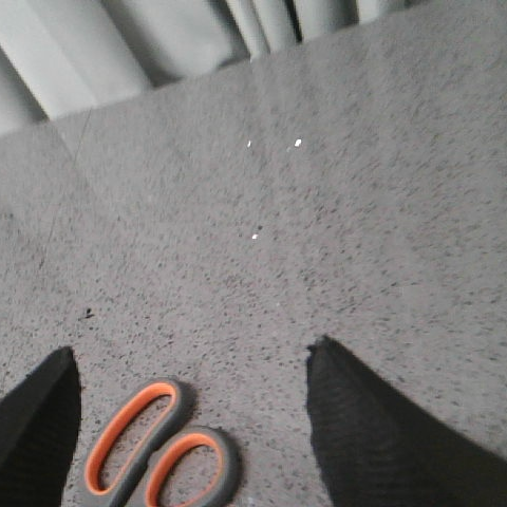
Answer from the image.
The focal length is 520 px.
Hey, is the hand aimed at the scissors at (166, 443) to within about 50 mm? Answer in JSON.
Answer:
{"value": false}
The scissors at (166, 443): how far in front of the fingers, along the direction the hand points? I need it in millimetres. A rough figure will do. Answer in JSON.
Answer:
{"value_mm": 112}
